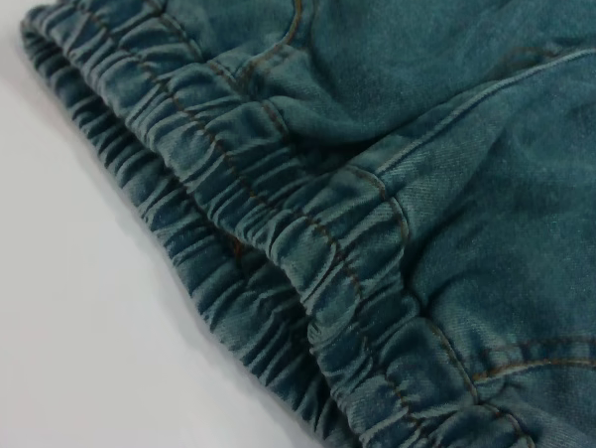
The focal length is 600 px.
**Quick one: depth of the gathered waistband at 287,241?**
19.4 centimetres

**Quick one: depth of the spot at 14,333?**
18.5 centimetres

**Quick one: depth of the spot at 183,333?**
19.7 centimetres

